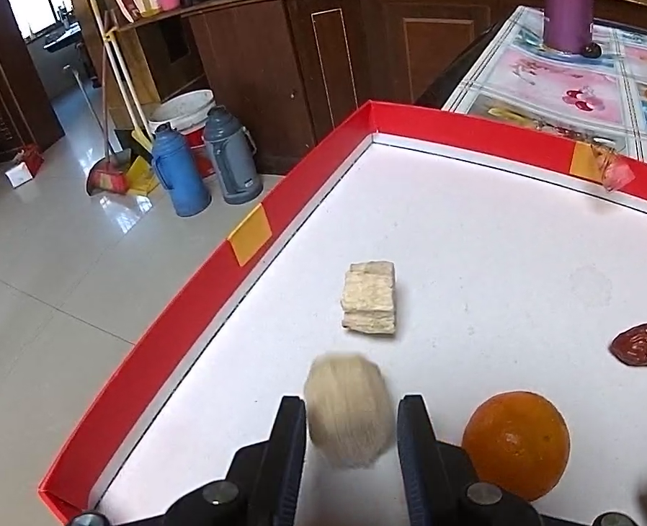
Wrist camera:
**Question:** What depth would a depth sensor at the camera report for the point at (362, 250), in millimetres? Tell me briefly.
**Answer:** The point at (362, 250) appears at a camera distance of 204 mm.

**Question:** how far is the point at (452, 400) from the point at (379, 134) in real life
Answer in millimetres. Tell me briefly.
**Answer:** Taking depth into account, the point at (379, 134) and the point at (452, 400) are 178 mm apart.

**Question:** Estimate the camera's range to the point at (379, 134). Answer in millimetres. Tell me briefly.
**Answer:** The camera sees the point at (379, 134) at a depth of 267 mm.

